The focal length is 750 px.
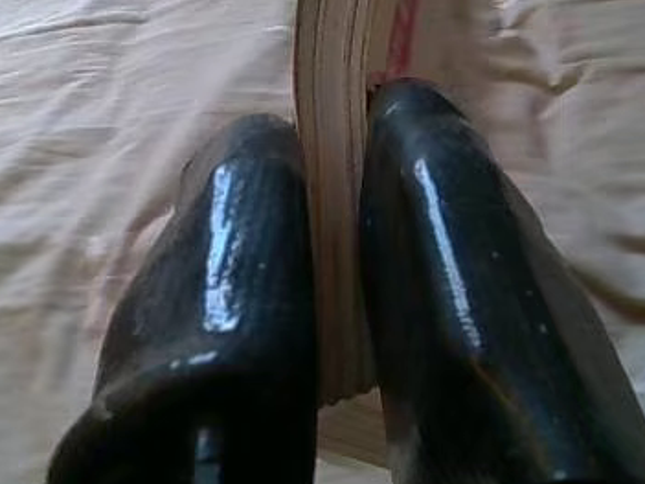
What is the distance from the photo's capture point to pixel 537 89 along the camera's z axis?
17.15 inches

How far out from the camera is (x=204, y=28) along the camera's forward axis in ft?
1.781

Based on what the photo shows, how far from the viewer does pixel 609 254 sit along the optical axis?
1.138 ft

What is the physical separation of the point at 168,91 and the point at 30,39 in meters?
0.166

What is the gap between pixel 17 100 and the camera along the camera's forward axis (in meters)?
0.528

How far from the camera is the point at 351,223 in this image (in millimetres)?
83

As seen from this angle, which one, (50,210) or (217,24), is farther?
(217,24)

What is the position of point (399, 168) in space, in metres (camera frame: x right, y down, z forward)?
(0.007, -0.007, 0.072)

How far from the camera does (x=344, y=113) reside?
0.083 metres

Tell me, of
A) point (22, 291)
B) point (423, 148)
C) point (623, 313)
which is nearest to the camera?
point (423, 148)

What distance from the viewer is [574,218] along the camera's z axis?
1.197 feet

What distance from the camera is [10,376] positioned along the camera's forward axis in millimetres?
370

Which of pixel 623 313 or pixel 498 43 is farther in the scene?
pixel 498 43

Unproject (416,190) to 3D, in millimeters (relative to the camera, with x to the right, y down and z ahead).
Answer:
(9, -5, 69)

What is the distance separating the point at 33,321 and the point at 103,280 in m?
0.041

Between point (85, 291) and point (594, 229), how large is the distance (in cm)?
26.4

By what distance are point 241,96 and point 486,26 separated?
0.170 meters

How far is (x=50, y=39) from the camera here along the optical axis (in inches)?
22.64

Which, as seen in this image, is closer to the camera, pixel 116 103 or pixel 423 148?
pixel 423 148

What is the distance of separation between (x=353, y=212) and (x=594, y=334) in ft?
0.093

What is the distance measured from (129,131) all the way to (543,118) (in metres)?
0.262

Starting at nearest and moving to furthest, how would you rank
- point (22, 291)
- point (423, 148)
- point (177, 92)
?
point (423, 148) → point (22, 291) → point (177, 92)

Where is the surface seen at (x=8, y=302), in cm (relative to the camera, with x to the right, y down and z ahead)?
(-17.3, 3.3, 40.0)
